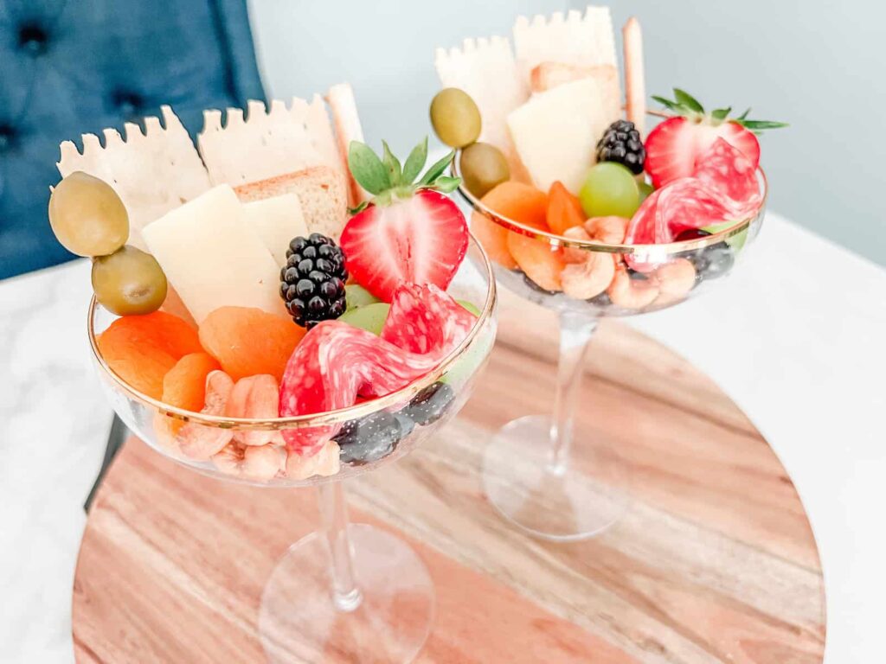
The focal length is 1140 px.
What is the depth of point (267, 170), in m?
0.344
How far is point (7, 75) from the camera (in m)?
0.517
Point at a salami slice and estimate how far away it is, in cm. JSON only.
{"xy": [369, 359], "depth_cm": 27.4}
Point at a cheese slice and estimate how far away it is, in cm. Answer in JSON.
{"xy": [215, 256], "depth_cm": 31.3}
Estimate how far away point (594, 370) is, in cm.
46.2
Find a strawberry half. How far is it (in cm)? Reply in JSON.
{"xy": [402, 223], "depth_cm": 31.4}
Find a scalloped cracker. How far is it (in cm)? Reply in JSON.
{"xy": [142, 169], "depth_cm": 32.9}
